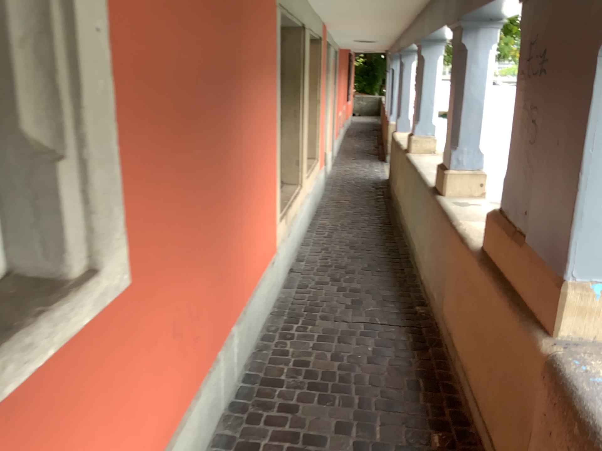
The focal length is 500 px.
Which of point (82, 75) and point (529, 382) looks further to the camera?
point (529, 382)

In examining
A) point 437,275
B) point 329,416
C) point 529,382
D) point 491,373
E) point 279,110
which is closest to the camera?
point 529,382

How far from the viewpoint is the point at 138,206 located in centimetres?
133

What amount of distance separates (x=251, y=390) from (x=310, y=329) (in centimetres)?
73

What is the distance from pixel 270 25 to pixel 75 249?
2.07 m

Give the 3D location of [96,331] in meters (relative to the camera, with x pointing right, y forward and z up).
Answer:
(-0.46, 1.15, -0.24)

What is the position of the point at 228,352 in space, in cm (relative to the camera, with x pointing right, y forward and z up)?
(-31, 227, -58)

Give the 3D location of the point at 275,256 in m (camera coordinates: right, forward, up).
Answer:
(-0.15, 3.47, -0.21)

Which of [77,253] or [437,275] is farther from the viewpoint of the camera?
[437,275]

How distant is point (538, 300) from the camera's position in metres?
1.65

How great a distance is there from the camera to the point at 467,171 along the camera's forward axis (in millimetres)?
3264

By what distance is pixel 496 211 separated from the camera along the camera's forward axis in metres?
2.25

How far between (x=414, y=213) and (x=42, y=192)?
3.59m

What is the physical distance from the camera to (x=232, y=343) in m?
2.35

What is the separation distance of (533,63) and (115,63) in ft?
4.79

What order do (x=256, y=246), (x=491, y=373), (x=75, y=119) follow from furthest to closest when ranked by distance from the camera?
(x=256, y=246) → (x=491, y=373) → (x=75, y=119)

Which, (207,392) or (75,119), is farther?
(207,392)

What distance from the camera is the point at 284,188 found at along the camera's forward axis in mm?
4285

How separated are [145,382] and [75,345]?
0.40 m

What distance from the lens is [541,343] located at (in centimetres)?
153

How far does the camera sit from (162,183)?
1469 millimetres

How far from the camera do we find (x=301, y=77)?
4.75 meters

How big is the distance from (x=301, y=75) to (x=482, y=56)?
203cm
